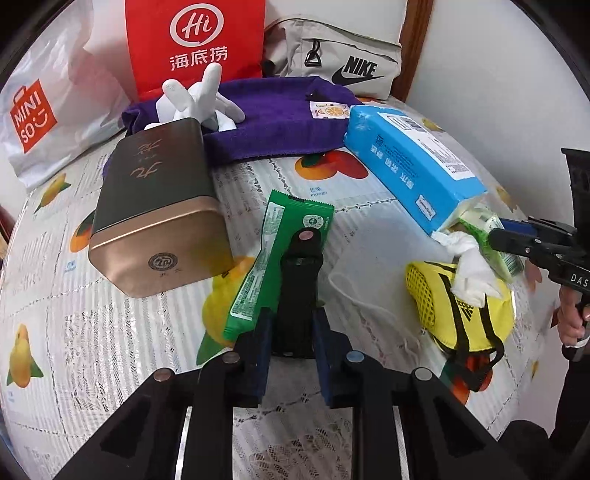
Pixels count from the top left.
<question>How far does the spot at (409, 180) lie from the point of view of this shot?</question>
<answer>about 18.4 centimetres</answer>
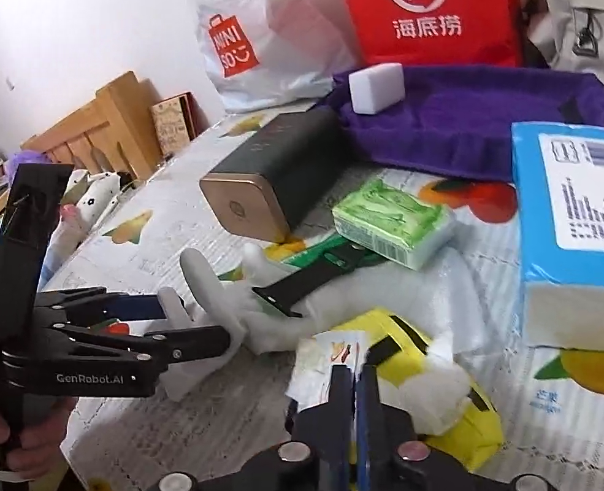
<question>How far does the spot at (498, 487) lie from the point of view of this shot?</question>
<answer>about 6.1 centimetres</answer>
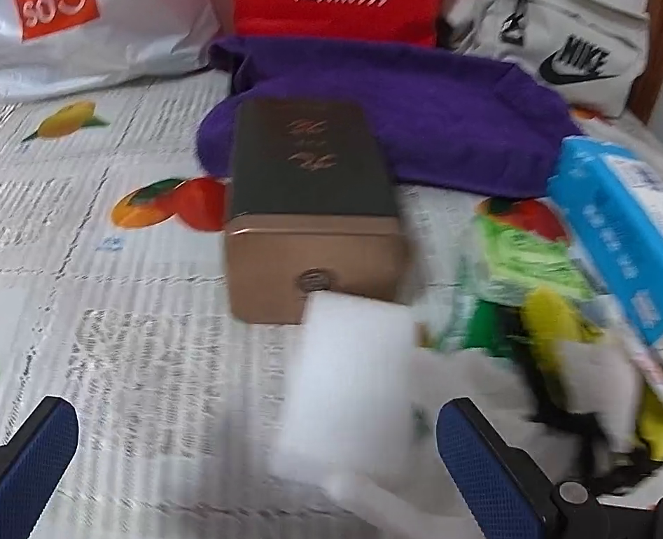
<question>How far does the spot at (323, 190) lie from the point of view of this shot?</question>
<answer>about 18.6 centimetres</answer>
